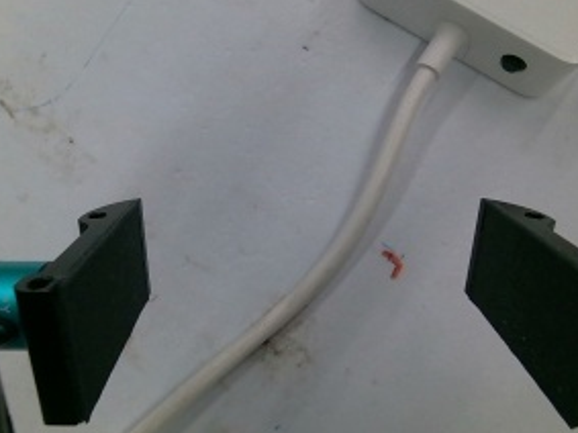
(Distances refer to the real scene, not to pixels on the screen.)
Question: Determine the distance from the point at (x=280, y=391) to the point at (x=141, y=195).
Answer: Approx. 9.5 cm.

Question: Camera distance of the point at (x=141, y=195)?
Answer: Approx. 17.9 cm.

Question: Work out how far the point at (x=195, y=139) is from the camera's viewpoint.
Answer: Approx. 18.1 cm.

